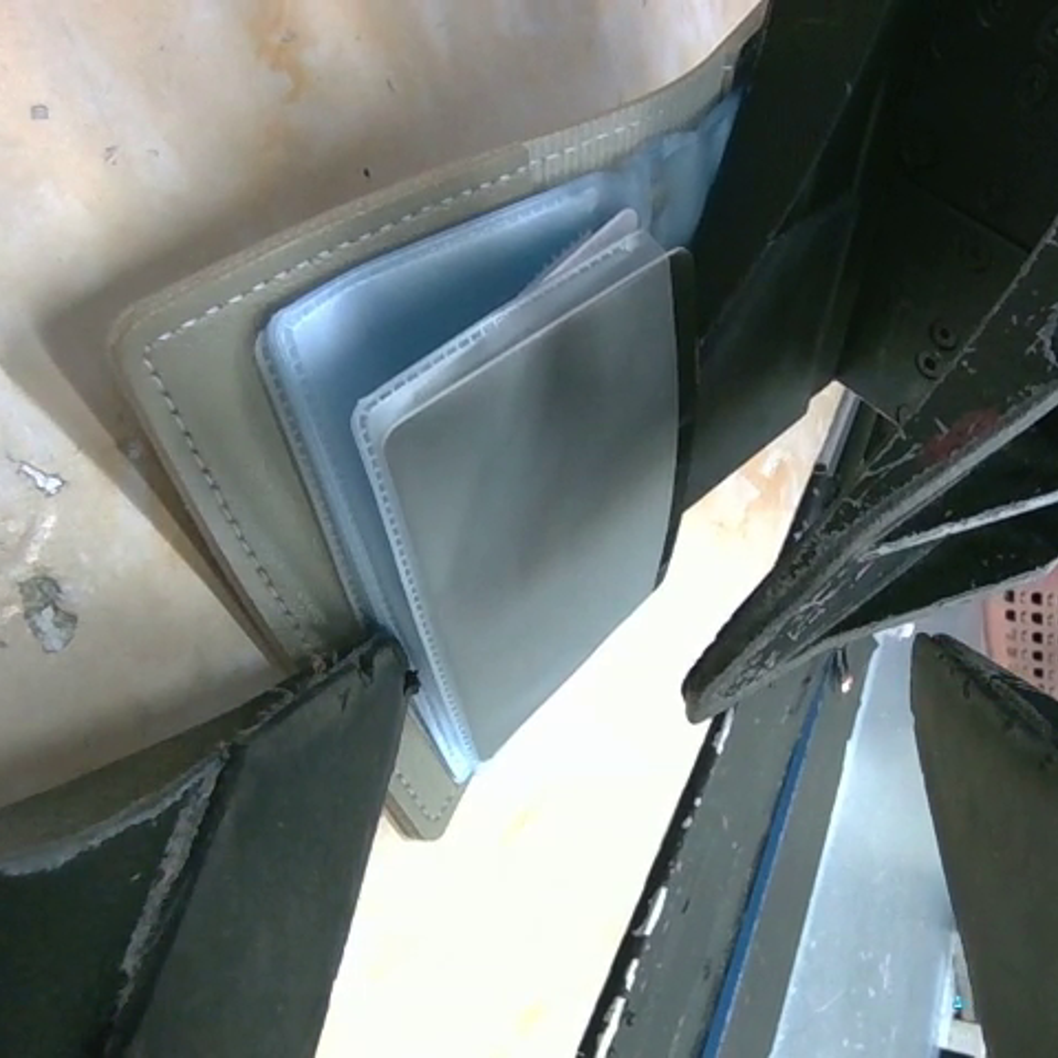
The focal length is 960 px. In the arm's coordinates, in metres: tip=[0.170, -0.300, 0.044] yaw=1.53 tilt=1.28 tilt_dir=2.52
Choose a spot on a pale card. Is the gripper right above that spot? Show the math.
Pale card: pixel (545, 463)
Spot straight below the gripper: (645, 652)
Gap right in the image ≈ -0.017 m
Gap up in the image ≈ 0.028 m
Image right, in the arm's axes = (cos(yaw), sin(yaw)) = (cos(1.53), sin(1.53)) = (0.041, 0.999)
Image up, in the arm's axes = (-sin(yaw), cos(yaw)) = (-0.999, 0.041)
Move = gap right × image right + gap up × image up = -0.017 × (0.041, 0.999) + 0.028 × (-0.999, 0.041) = (-0.029, -0.016) m
New position = tip + move = (0.170, -0.300) + (-0.029, -0.016) = (0.141, -0.316) m
Length of the move = √((-0.029)² + (-0.016)²) = 0.033 m
Lined up (within 0.02 m)? 0.033 ≥ 0.02, so no
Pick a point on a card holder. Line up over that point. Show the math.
Card holder: pixel (192, 422)
Spot straight below the gripper: (645, 652)
Gap right in the image ≈ -0.061 m
Gap up in the image ≈ 0.030 m
Image right, in the arm's axes = (cos(yaw), sin(yaw)) = (cos(1.53), sin(1.53)) = (0.041, 0.999)
Image up, in the arm's axes = (-sin(yaw), cos(yaw)) = (-0.999, 0.041)
Move = gap right × image right + gap up × image up = -0.061 × (0.041, 0.999) + 0.030 × (-0.999, 0.041) = (-0.032, -0.060) m
New position = tip + move = (0.170, -0.300) + (-0.032, -0.060) = (0.138, -0.360) m
Length of the move = √((-0.032)² + (-0.060)²) = 0.068 m
Lined up already (within 0.02 m)? 0.068 ≥ 0.02, so no
